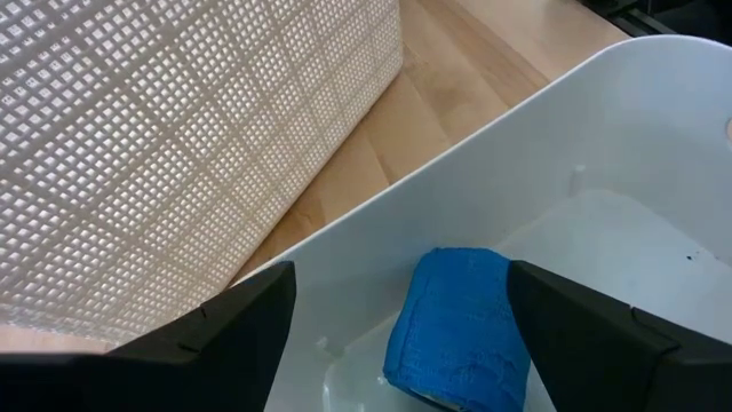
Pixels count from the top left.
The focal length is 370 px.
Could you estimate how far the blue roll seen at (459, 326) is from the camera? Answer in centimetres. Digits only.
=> 12.8
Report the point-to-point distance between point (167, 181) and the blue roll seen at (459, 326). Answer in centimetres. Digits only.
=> 12.8
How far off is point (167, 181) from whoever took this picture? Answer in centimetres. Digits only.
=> 15.3
